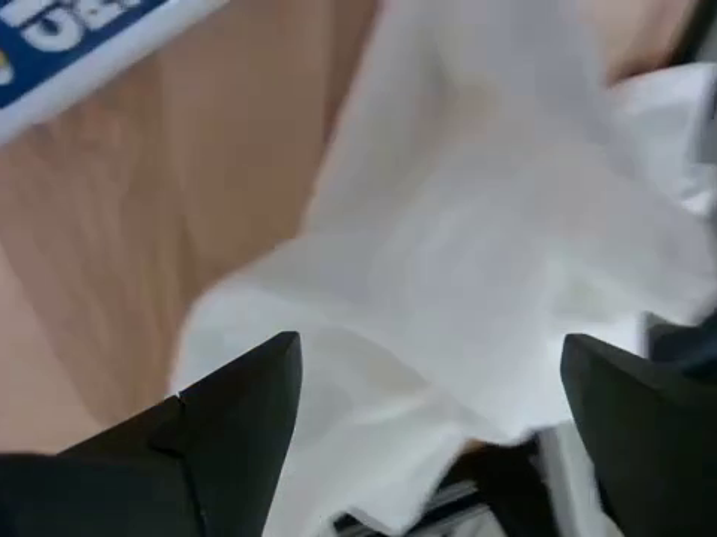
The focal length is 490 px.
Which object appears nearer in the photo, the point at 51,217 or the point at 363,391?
the point at 51,217

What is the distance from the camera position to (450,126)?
144mm

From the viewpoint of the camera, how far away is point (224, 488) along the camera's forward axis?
0.069 metres

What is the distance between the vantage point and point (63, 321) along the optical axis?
6.20 inches

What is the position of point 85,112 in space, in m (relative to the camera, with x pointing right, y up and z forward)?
(-0.066, 0.038, 0.123)

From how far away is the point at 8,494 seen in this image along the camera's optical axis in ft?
0.120

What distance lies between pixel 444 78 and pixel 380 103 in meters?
0.021

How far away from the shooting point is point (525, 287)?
0.451 feet

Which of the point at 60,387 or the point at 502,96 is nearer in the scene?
the point at 502,96

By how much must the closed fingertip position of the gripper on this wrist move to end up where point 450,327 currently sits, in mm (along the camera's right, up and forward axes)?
(9, 3, 35)

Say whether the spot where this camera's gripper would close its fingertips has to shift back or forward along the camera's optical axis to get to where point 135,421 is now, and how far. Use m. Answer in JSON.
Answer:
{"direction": "back", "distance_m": 0.041}

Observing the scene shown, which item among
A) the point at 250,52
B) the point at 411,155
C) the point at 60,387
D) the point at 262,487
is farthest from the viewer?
the point at 60,387

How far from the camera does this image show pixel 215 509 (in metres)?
0.067

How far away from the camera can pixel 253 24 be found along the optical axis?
124mm

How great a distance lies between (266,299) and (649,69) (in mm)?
171

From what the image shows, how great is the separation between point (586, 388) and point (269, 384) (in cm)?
6.1

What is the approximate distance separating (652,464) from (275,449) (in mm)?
64

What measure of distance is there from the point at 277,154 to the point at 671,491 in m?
0.127

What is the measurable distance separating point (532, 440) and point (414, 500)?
12.7 cm

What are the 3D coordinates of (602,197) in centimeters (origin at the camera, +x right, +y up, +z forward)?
(6.6, 1.9, 12.6)

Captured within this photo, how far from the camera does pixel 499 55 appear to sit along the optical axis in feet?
0.443

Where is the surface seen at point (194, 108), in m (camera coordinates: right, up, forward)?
(-0.043, 0.043, 0.132)

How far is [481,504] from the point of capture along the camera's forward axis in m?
0.353

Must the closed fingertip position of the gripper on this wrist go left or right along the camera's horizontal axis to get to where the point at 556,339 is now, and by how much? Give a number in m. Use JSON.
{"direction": "right", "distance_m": 0.043}

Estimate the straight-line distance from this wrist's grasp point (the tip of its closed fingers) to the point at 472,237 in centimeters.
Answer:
4.3

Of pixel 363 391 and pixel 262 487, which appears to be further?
pixel 363 391

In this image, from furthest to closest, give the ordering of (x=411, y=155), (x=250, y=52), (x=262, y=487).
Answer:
1. (x=411, y=155)
2. (x=250, y=52)
3. (x=262, y=487)
